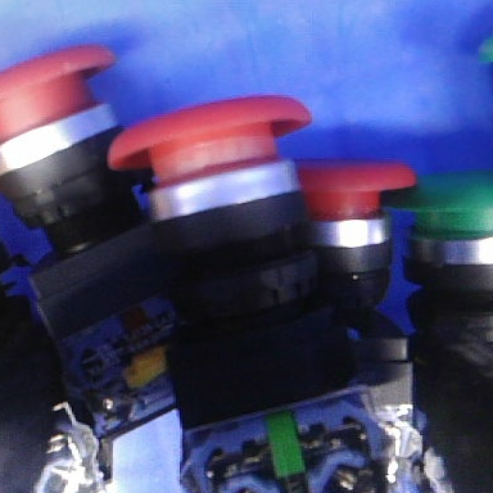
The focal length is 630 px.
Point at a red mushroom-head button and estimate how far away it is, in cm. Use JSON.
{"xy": [40, 90], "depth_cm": 12.4}
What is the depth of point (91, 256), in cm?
13.0
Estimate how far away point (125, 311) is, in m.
0.132
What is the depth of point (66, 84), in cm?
12.5
